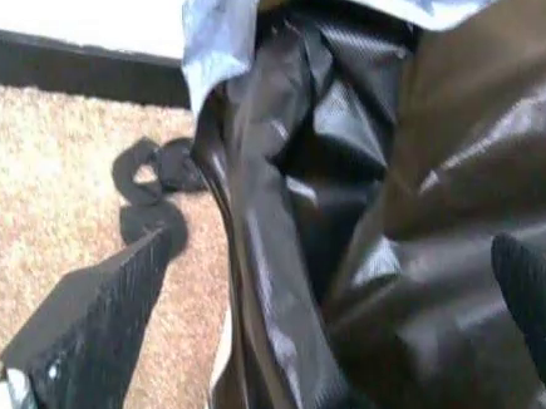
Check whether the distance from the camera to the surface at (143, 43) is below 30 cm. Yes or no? no
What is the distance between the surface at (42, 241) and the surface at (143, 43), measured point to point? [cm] roughly 18.1 cm
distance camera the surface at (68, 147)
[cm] roughly 43.0 cm
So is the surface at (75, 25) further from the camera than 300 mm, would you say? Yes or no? yes
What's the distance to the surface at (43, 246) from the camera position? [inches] roughly 14.8 in
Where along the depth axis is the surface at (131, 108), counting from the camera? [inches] roughly 18.8 in
